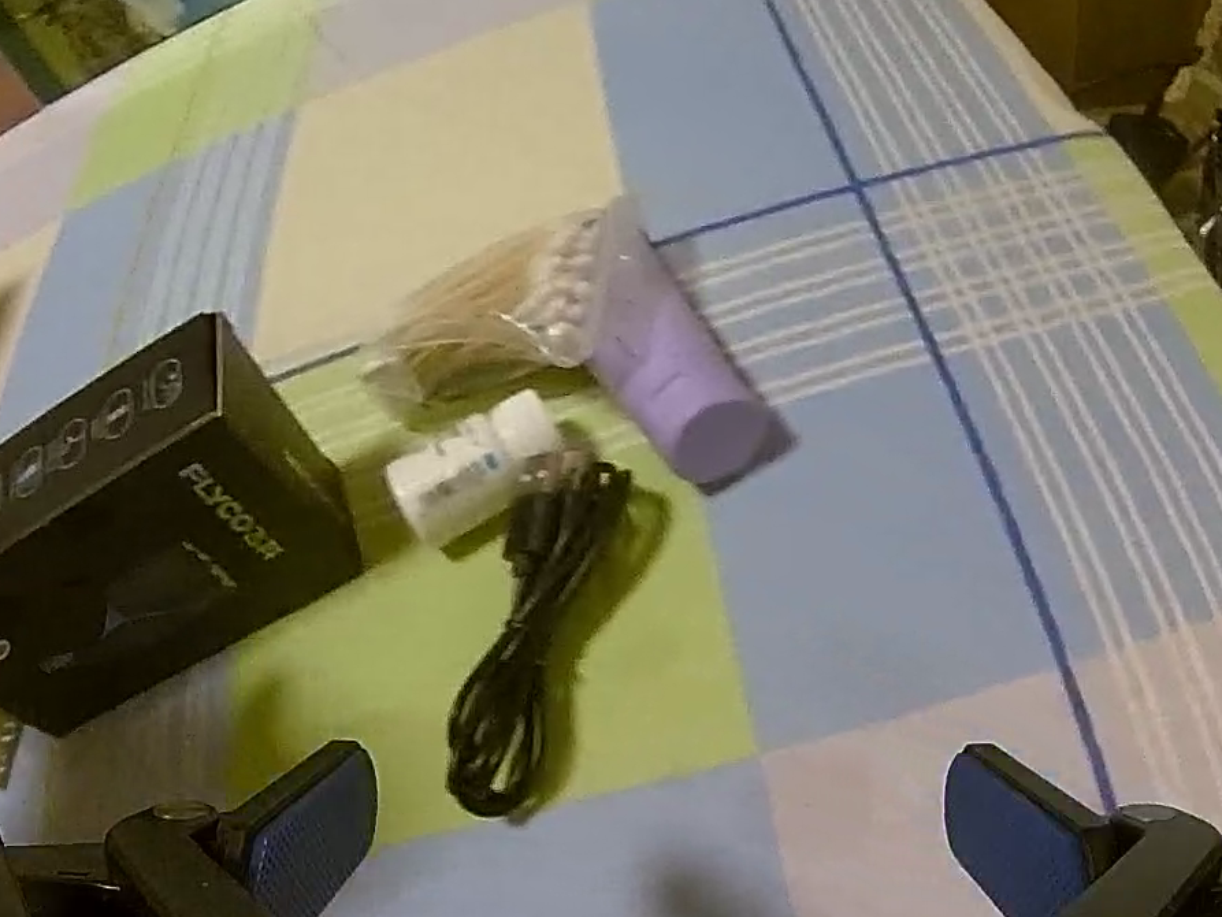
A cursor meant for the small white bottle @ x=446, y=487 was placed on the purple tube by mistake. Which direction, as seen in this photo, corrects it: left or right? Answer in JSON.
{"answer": "left"}
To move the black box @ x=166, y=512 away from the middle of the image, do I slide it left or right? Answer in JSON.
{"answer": "left"}
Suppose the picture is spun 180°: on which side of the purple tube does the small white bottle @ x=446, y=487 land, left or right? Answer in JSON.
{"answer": "right"}
